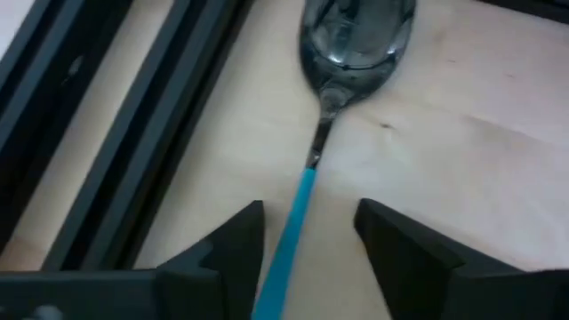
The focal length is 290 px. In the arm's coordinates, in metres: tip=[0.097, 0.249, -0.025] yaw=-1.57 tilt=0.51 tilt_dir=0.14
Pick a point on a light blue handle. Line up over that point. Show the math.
Light blue handle: at (293, 226)
Going straight down, the gripper lands at: (313, 213)
Offset right in the image ≈ -0.006 m
Offset up in the image ≈ -0.004 m
Image right, in the arm's axes = (cos(yaw), sin(yaw)) = (cos(-1.57), sin(-1.57)) = (0.001, -1.000)
Image up, in the arm's axes = (-sin(yaw), cos(yaw)) = (1.000, 0.001)
Move = offset right × image right + offset up × image up = -0.006 × (0.001, -1.000) + (-0.004) × (1.000, 0.001) = (-0.004, 0.006) m
New position = tip + move = (0.097, 0.249) + (-0.004, 0.006) = (0.093, 0.255) m
Length of the move = √((-0.004)² + 0.006²) = 0.007 m
Lined up before the move (within 0.02 m)? 0.007 < 0.02, so yes
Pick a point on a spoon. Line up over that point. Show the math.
Spoon: at (319, 141)
Going straight down, the gripper lands at: (313, 213)
Offset right in the image ≈ 0.003 m
Offset up in the image ≈ 0.024 m
Image right, in the arm's axes = (cos(yaw), sin(yaw)) = (cos(-1.57), sin(-1.57)) = (0.001, -1.000)
Image up, in the arm's axes = (-sin(yaw), cos(yaw)) = (1.000, 0.001)
Move = offset right × image right + offset up × image up = 0.003 × (0.001, -1.000) + 0.024 × (1.000, 0.001) = (0.024, -0.003) m
New position = tip + move = (0.097, 0.249) + (0.024, -0.003) = (0.121, 0.246) m
Length of the move = √(0.024² + (-0.003)²) = 0.024 m
Lined up before the move (within 0.02 m)? 0.024 ≥ 0.02, so no
